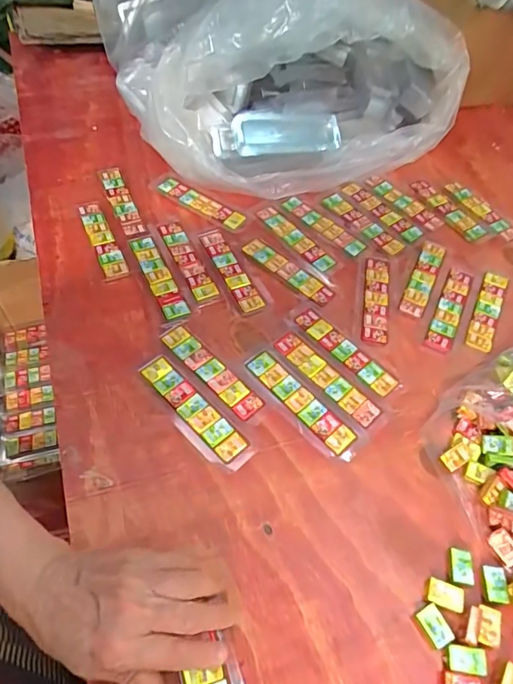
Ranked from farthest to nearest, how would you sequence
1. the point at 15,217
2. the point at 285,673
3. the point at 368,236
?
1. the point at 15,217
2. the point at 368,236
3. the point at 285,673

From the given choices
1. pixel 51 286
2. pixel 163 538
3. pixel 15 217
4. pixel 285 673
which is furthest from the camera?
pixel 15 217

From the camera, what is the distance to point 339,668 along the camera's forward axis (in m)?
0.327

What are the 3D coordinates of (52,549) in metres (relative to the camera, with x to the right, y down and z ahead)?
(-0.140, 0.142, 0.320)

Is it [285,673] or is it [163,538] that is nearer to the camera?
[285,673]

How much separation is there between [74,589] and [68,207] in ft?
1.409

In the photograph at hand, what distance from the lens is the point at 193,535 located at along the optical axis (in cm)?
37.0

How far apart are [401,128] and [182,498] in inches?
23.02

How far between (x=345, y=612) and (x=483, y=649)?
98mm

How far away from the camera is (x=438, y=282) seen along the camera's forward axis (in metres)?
0.543

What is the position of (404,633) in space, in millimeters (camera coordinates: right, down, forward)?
(107, 212, 341)

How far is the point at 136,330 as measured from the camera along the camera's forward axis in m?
0.471

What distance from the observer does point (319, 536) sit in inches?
14.83

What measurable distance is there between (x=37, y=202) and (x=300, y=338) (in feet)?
1.208

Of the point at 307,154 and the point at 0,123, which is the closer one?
the point at 307,154

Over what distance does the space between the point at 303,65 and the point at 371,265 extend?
0.357 m

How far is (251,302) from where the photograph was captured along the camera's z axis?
0.503 m

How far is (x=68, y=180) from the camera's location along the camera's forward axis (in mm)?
608

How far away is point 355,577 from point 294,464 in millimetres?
99

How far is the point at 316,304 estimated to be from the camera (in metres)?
0.508

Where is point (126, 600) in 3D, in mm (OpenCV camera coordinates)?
(-82, 163, 295)

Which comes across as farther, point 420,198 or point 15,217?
point 15,217

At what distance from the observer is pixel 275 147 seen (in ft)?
1.991
